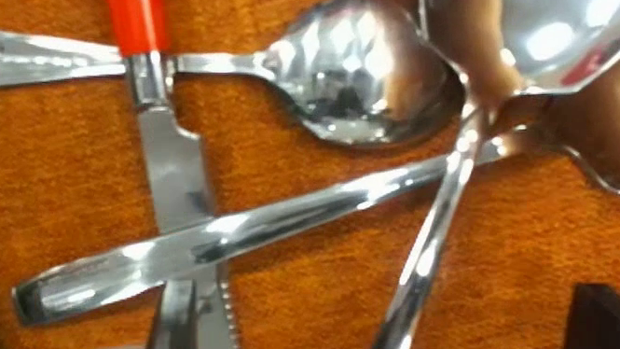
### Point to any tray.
I don't see the tray anywhere in the frame.

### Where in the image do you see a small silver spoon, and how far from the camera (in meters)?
(x=357, y=75), 0.176 meters

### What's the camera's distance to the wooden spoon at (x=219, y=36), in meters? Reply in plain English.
I can't tell, because I don't see any wooden spoon.

